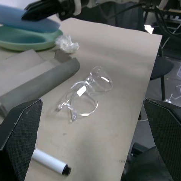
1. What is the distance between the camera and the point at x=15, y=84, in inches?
Roughly 9.2 inches.
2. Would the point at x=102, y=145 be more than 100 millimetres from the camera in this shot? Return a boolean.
True
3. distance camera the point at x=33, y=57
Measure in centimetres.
The camera is 31.6 centimetres from the point at x=33, y=57.
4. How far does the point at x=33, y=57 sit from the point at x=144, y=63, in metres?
They're about 0.274 metres apart.
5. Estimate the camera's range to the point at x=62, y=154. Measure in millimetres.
Maybe 160 millimetres.
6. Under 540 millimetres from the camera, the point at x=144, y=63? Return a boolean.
True
